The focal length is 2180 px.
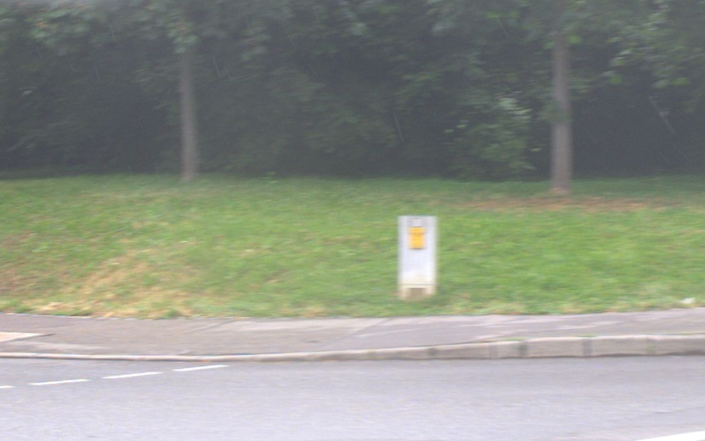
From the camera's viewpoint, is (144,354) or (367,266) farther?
(367,266)

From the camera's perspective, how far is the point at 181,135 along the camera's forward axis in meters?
38.5

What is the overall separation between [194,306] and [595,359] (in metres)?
6.09

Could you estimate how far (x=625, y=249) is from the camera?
23034mm

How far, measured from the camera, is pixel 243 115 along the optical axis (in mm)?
33772

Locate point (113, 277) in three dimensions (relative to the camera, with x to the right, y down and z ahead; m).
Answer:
(-2.66, 0.63, 24.36)

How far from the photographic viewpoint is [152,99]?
37.8 meters

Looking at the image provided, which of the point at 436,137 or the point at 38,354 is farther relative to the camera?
the point at 436,137

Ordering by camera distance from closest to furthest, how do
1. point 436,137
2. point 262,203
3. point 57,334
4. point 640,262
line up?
point 57,334 → point 640,262 → point 262,203 → point 436,137

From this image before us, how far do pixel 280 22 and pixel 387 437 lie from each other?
1789cm

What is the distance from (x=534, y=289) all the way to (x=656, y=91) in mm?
12941

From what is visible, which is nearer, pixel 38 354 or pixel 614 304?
pixel 38 354

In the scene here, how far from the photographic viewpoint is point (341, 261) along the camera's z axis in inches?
916

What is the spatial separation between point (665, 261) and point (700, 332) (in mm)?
3425

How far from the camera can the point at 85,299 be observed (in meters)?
23.6

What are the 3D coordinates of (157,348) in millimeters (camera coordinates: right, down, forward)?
(-1756, 1139, 19677)

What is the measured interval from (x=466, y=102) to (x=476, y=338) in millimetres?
14103

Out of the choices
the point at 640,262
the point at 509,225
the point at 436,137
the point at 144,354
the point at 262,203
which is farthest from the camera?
the point at 436,137

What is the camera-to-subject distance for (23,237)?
27.7 meters

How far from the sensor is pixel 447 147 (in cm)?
3359

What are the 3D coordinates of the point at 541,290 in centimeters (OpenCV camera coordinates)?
(188, 69, 2178)

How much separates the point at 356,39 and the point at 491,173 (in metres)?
2.98

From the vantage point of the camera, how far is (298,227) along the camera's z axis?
24.9 metres
